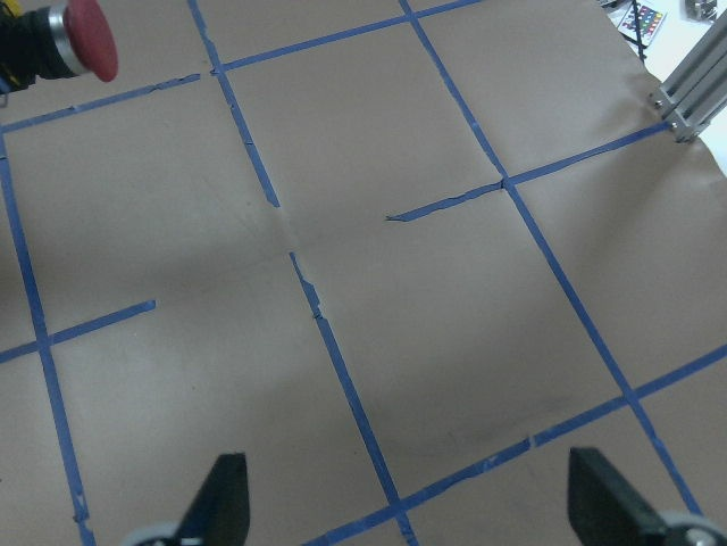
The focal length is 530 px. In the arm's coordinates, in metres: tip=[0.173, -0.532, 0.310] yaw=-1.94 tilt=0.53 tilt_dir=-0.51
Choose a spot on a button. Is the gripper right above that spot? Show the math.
Button: at (82, 41)
Where the gripper would land: (355, 492)
Error right in the picture ≈ -0.131 m
Error up in the picture ≈ 0.175 m
Picture right, in the arm's axes = (cos(yaw), sin(yaw)) = (cos(-1.94), sin(-1.94)) = (-0.361, -0.933)
Picture up, in the arm's axes = (-sin(yaw), cos(yaw)) = (0.933, -0.361)
Move = error right × picture right + error up × picture up = -0.131 × (-0.361, -0.933) + 0.175 × (0.933, -0.361) = (0.211, 0.059) m
Goal = tip + move = (0.173, -0.532) + (0.211, 0.059) = (0.384, -0.473) m
Length of the move = √(0.211² + 0.059²) = 0.219 m
Lined up (within 0.02 m)? 0.219 ≥ 0.02, so no
